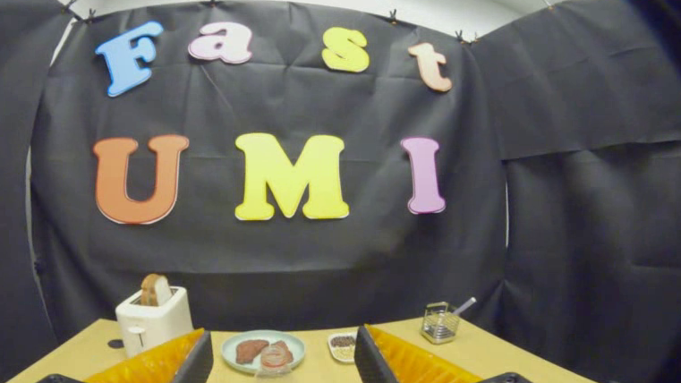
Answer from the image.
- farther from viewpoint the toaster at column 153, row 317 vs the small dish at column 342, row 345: The small dish.
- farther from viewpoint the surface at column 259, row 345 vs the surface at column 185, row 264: The surface at column 185, row 264.
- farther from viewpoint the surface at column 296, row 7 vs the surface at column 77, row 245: The surface at column 296, row 7.
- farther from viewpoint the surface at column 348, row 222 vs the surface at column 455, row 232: The surface at column 455, row 232.
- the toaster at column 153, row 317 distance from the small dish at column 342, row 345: 44 cm.
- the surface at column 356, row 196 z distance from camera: 93 cm.
